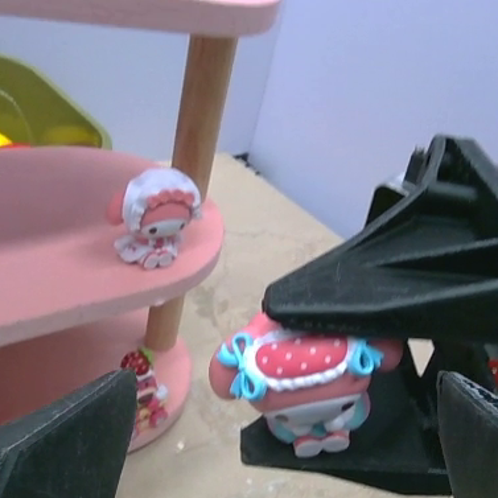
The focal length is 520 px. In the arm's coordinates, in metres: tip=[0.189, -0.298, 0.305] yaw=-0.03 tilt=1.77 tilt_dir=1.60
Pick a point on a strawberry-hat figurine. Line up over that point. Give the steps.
Strawberry-hat figurine: pixel (299, 379)
Going straight down, the gripper lands at: (285, 387)
Gap right in the picture ≈ 0.003 m
Gap up in the picture ≈ -0.003 m
Picture right, in the arm's axes = (cos(yaw), sin(yaw)) = (cos(-0.03), sin(-0.03)) = (1.000, -0.030)
Picture up, in the arm's axes = (-sin(yaw), cos(yaw)) = (0.030, 1.000)
Move = gap right × picture right + gap up × picture up = 0.003 × (1.000, -0.030) + (-0.003) × (0.030, 1.000) = (0.003, -0.003) m
Goal = tip + move = (0.189, -0.298) + (0.003, -0.003) = (0.192, -0.301) m
Distance to move = √(0.003² + (-0.003)²) = 0.004 m
Lined up before the move (within 0.02 m)? 0.004 < 0.02, so yes
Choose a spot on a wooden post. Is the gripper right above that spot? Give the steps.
Wooden post: pixel (197, 128)
Going straight down, the gripper lands at: (285, 387)
Gap right in the picture ≈ -0.066 m
Gap up in the picture ≈ 0.255 m
Picture right, in the arm's axes = (cos(yaw), sin(yaw)) = (cos(-0.03), sin(-0.03)) = (1.000, -0.030)
Picture up, in the arm's axes = (-sin(yaw), cos(yaw)) = (0.030, 1.000)
Move = gap right × picture right + gap up × picture up = -0.066 × (1.000, -0.030) + 0.255 × (0.030, 1.000) = (-0.058, 0.257) m
Goal = tip + move = (0.189, -0.298) + (-0.058, 0.257) = (0.131, -0.041) m
Distance to move = √((-0.058)² + 0.257²) = 0.263 m
Lined up (within 0.02 m)? 0.263 ≥ 0.02, so no
